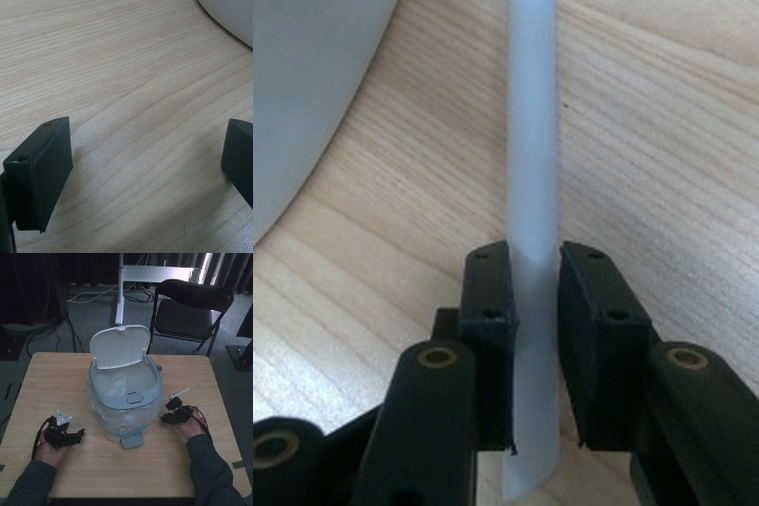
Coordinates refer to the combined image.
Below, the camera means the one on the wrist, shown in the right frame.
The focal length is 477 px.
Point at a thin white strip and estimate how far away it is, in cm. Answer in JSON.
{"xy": [534, 165], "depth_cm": 9.7}
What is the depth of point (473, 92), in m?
0.124
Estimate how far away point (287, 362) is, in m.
0.115
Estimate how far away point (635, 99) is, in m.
0.121
